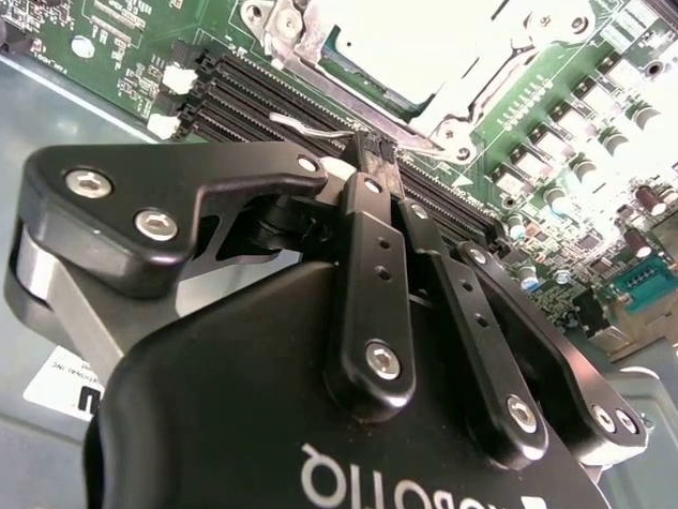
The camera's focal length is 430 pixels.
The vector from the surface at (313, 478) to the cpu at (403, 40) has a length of 13.6 centimetres.
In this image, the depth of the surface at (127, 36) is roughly 15.8 centimetres.
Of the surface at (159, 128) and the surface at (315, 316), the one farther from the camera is the surface at (159, 128).
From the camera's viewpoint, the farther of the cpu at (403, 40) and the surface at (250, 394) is the cpu at (403, 40).
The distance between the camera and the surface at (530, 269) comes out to 20.6 centimetres.
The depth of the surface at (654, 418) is 16.2 centimetres.
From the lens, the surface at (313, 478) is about 5.6 centimetres away.
